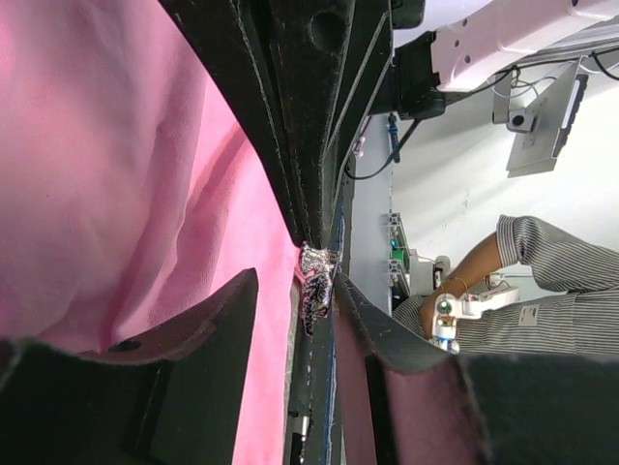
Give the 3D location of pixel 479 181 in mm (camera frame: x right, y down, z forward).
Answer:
(635, -198, 1398)

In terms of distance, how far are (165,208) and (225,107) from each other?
0.09m

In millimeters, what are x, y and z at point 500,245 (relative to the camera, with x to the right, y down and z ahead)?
(526, 29, 1030)

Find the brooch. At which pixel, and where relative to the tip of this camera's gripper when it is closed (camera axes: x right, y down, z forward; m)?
[316, 286], offset (0.009, 0.001, -0.010)

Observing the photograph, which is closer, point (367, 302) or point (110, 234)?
point (367, 302)

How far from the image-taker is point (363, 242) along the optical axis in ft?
1.93

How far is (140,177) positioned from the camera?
0.16 m

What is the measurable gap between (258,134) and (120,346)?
6.1 cm

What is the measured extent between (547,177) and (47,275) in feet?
5.00

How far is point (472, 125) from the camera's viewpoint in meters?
1.13

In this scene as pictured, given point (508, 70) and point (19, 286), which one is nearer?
point (19, 286)

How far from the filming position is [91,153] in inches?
5.30

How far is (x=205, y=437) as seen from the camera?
0.264 ft

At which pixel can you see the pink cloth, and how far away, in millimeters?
(116, 174), 145 millimeters

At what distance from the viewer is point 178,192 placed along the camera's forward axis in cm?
17.2

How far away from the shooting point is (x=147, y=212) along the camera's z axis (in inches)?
6.27

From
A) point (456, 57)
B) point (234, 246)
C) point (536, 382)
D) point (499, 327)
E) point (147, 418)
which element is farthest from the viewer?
point (499, 327)

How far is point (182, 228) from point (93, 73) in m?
0.07

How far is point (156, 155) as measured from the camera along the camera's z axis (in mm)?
166
